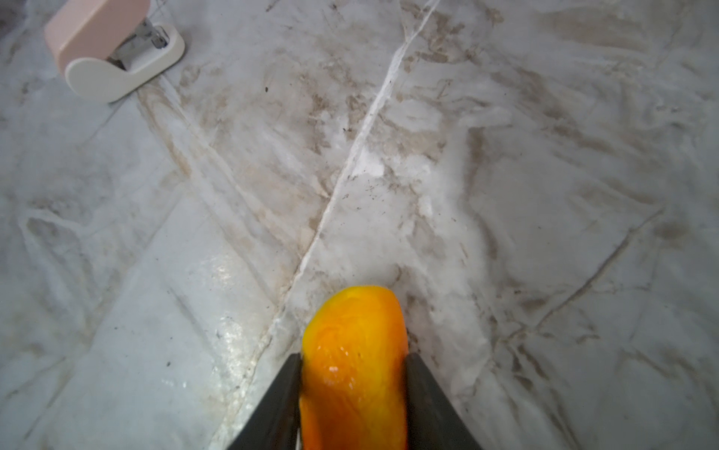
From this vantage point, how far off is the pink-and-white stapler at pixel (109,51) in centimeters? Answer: 14.3
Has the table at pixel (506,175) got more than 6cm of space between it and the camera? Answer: Yes.
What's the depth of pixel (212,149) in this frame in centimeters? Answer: 14.9
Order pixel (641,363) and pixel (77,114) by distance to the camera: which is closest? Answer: pixel (641,363)
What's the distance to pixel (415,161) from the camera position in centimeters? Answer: 14.1
